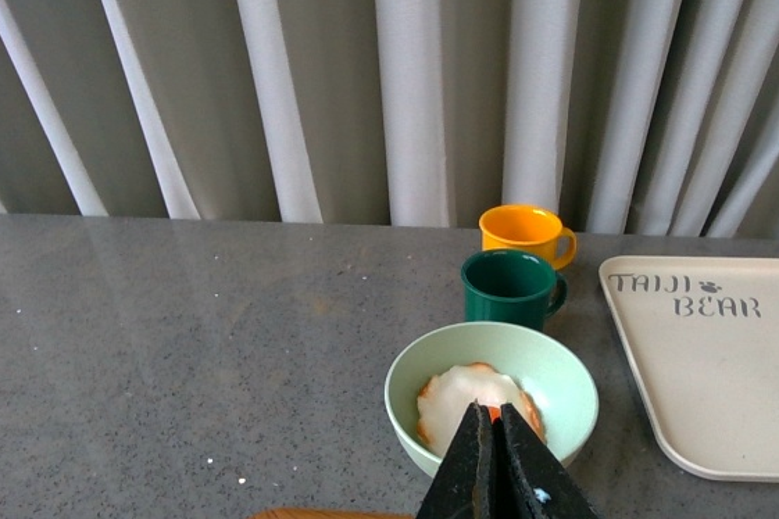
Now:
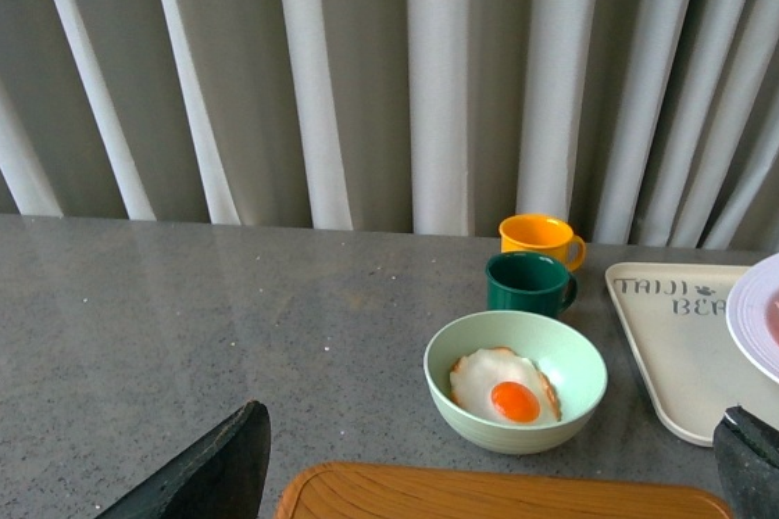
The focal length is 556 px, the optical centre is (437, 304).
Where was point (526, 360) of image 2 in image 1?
[508, 377]
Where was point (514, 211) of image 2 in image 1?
[499, 199]
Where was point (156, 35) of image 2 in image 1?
[91, 8]
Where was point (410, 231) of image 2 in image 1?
[386, 221]
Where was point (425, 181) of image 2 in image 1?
[399, 168]
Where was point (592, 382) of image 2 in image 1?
[581, 405]
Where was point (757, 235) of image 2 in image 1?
[767, 220]
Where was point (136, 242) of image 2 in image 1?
[84, 241]
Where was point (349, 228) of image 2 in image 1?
[318, 220]
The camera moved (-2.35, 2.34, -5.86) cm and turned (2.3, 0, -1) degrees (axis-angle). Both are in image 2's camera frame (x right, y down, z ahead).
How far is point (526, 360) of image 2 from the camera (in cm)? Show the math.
Match in image 1: (508, 377)
Lens distortion: small
With the camera's turn undone = (508, 377) rotated by (-2.3, 0, 1) degrees = (507, 401)
Parallax in y = 401 - 360 = 41 px
Pixels from centre = 401 - 304 = 97 px
Depth = (focal length * move down - pixels from centre * move ahead) / parallax = (556 * 2.34 - 97 * (-5.86)) / 41 = (1301.04 - (-568.42)) / 41 = 1869.46 / 41 = 45.6 cm
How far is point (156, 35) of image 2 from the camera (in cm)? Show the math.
Match in image 1: (91, 8)
Lens distortion: small
With the camera's turn undone = (91, 8) rotated by (-2.3, 0, 1) degrees = (103, 30)
Parallax in x = 103 - 156 = -53 px
Pixels from centre = 103 - 437 = -334 px
Depth = (focal length * move right - pixels from centre * move ahead) / parallax = (556 * (-2.35) - (-334) * (-5.86)) / (-53) = (-1306.6 - 1957.24) / (-53) = -3263.84 / (-53) = 61.6 cm
